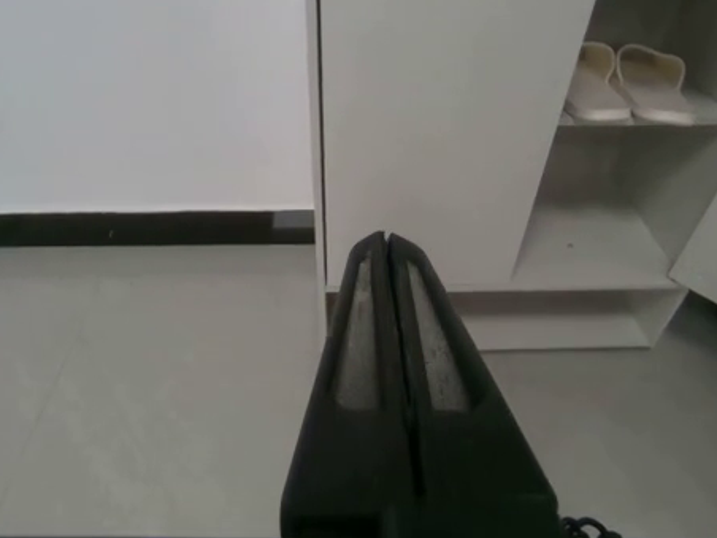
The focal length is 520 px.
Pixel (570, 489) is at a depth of 60.6 cm.
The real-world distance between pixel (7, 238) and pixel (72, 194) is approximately 15.7 cm.
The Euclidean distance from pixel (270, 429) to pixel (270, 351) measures 12.1 cm.
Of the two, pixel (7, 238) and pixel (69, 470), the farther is pixel (7, 238).
